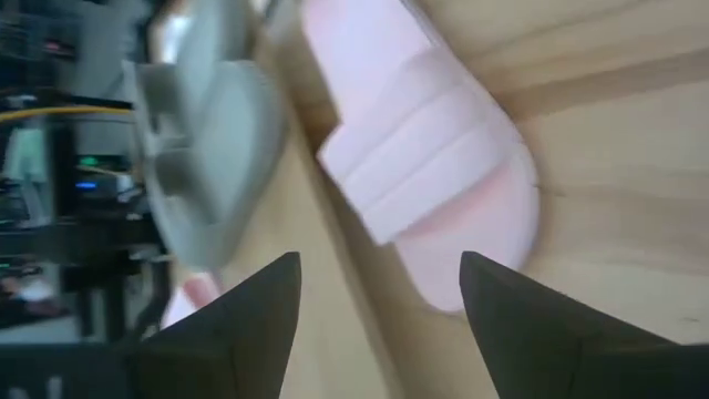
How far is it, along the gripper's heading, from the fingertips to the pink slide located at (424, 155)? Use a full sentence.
Depth-wise, along the approach, the pink slide located at (424, 155) lies in front of the fingers by 8.5 centimetres.
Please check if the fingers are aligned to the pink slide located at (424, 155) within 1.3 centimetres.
No.
